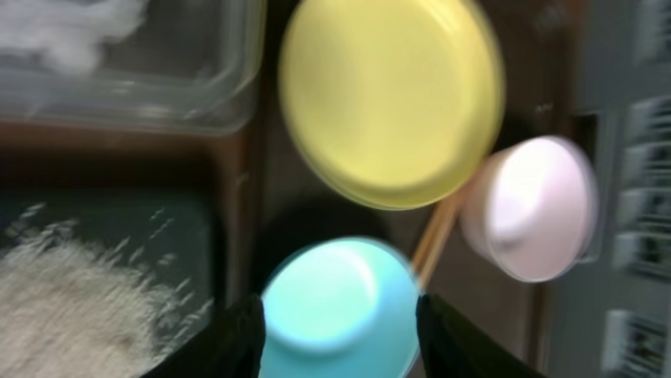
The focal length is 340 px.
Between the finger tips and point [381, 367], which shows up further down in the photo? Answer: point [381, 367]
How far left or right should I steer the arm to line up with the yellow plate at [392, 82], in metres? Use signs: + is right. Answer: +0.044
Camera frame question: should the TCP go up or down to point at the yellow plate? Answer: up
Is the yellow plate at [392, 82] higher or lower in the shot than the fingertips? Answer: higher
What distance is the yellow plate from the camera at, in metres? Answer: 0.272
